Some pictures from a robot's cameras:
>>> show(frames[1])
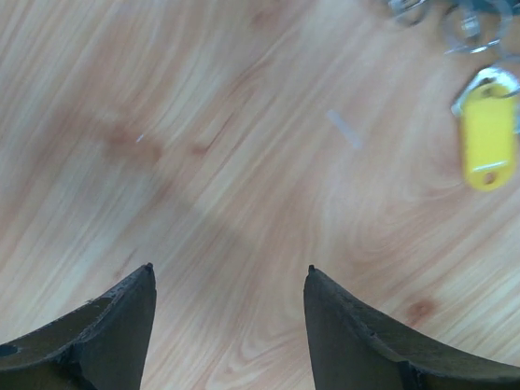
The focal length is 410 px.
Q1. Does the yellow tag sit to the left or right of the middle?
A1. right

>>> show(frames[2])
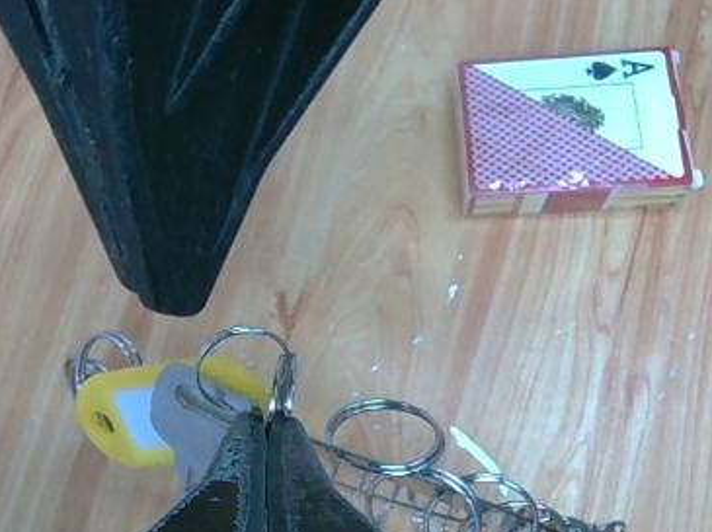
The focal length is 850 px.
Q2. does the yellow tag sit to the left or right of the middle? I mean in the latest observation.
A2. left

